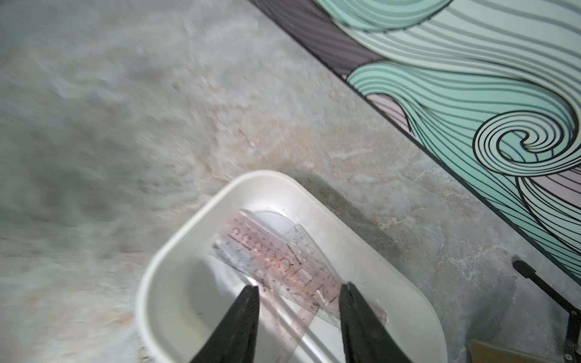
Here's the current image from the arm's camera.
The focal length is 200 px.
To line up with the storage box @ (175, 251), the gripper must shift left.
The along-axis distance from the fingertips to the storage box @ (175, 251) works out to 2.8 inches.
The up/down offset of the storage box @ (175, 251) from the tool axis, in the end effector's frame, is 1.8 inches down.
